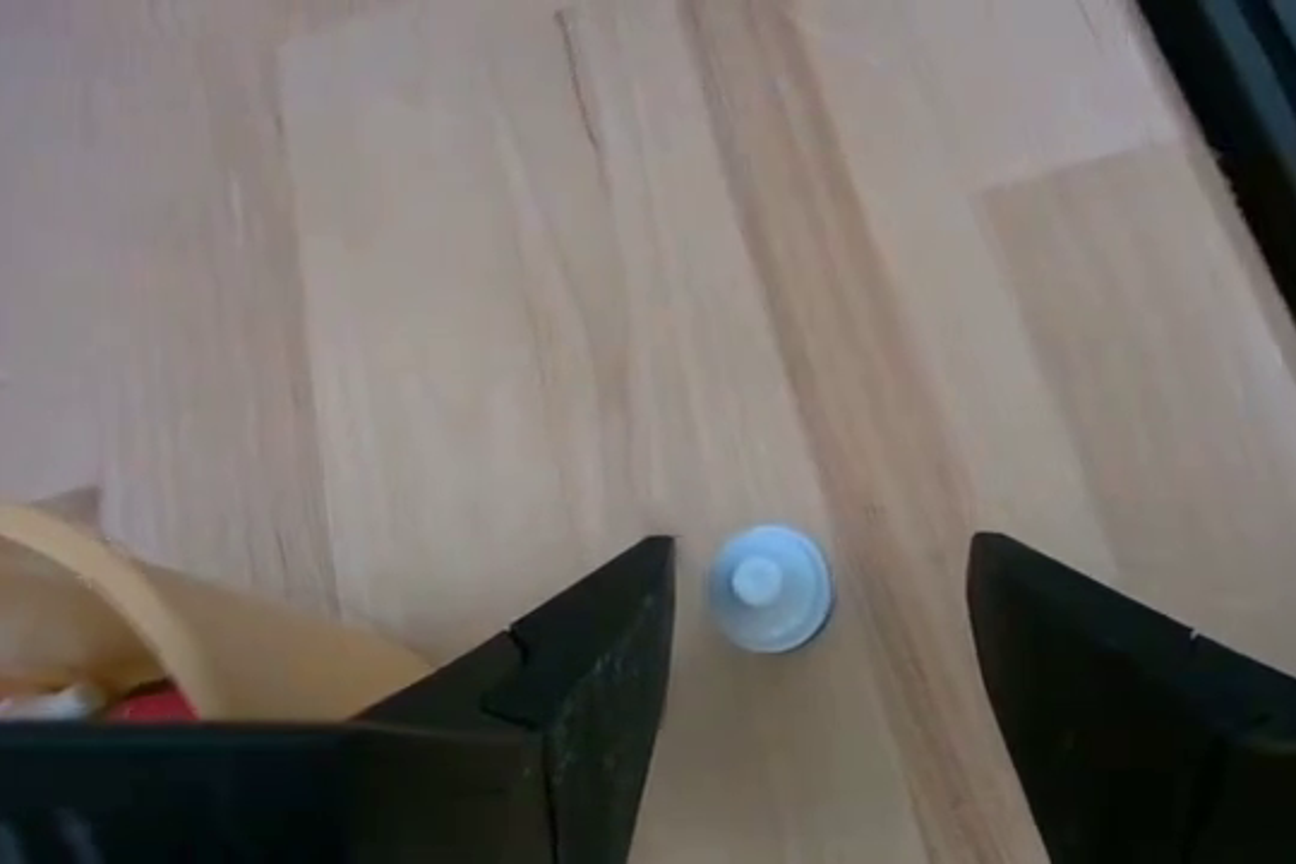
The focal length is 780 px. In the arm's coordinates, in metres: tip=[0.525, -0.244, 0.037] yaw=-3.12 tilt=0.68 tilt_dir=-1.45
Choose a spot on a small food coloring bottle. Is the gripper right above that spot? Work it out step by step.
Small food coloring bottle: at (771, 589)
Going straight down, the gripper lands at: (822, 575)
Error right in the picture ≈ -0.006 m
Error up in the picture ≈ -0.004 m
Picture right, in the arm's axes = (cos(yaw), sin(yaw)) = (cos(-3.12), sin(-3.12)) = (-1.000, -0.022)
Picture up, in the arm's axes = (-sin(yaw), cos(yaw)) = (0.022, -1.000)
Move = error right × picture right + error up × picture up = -0.006 × (-1.000, -0.022) + (-0.004) × (0.022, -1.000) = (0.006, 0.004) m
Target = tip + move = (0.525, -0.244) + (0.006, 0.004) = (0.531, -0.240) m
Length of the move = √(0.006² + 0.004²) = 0.007 m
Lined up (within 0.02 m)? 0.007 < 0.02, so yes
